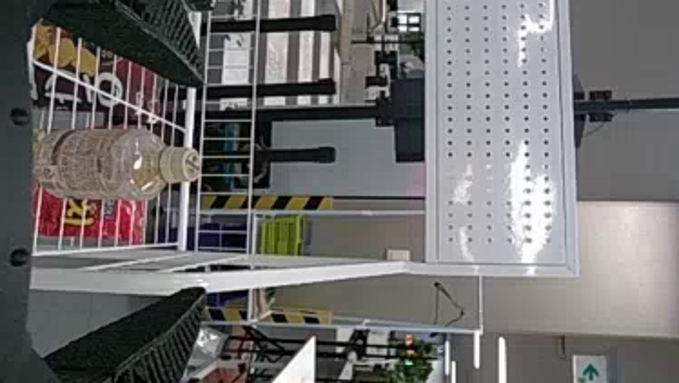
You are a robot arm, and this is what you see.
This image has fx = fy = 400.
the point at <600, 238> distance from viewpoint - 1.93 m.
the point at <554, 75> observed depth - 0.50 m.
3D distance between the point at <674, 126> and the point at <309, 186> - 2.14 m.
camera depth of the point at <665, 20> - 2.52 m.
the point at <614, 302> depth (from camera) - 1.89 m.
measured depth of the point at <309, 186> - 2.27 m.
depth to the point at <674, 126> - 2.15 m.
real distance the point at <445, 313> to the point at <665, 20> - 2.50 m.
